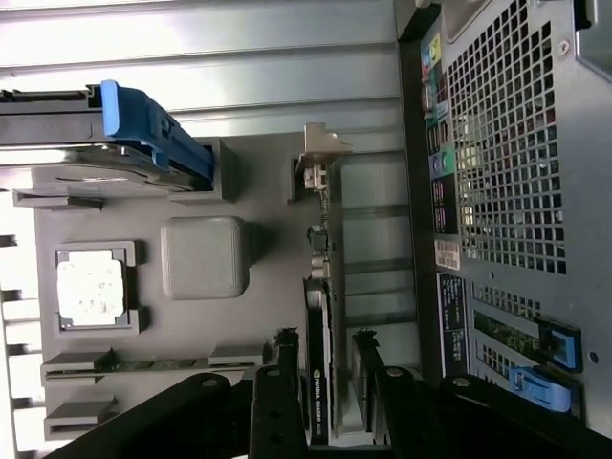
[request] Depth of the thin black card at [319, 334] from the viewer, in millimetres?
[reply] 197 mm
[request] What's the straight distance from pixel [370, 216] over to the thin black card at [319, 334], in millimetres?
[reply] 109 mm
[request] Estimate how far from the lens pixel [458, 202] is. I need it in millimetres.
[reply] 220 mm
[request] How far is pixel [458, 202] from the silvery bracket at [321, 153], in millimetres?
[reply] 108 mm
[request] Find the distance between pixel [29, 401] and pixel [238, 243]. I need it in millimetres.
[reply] 261 mm
